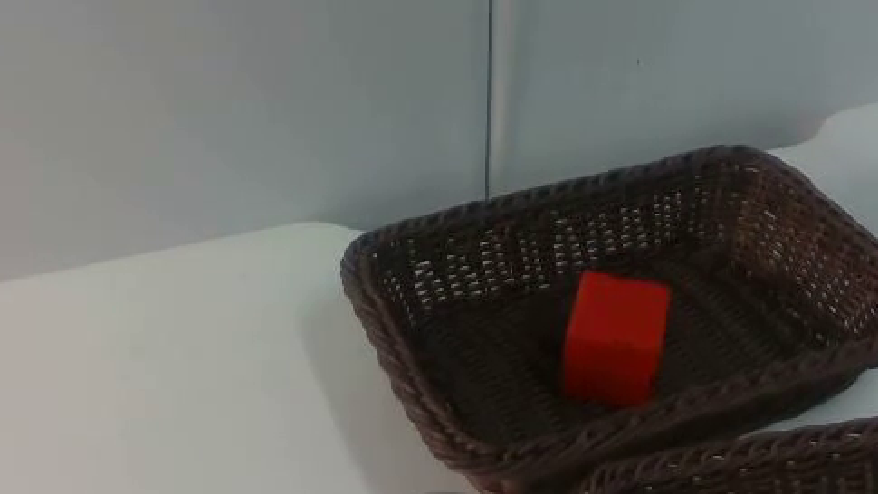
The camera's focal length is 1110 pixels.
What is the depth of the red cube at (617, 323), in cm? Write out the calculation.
Actual size ≈ 6.6 cm
Edges: (602, 400), (626, 279)
Size in pixels = √((626 − 602)² + (400 − 279)²) = 123 px
Depth = focal length × actual size ÷ size in pixels = 1110 × 6.6 ÷ 123 = 59.6 cm
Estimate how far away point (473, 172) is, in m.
0.768
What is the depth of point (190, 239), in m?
0.713
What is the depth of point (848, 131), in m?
0.854
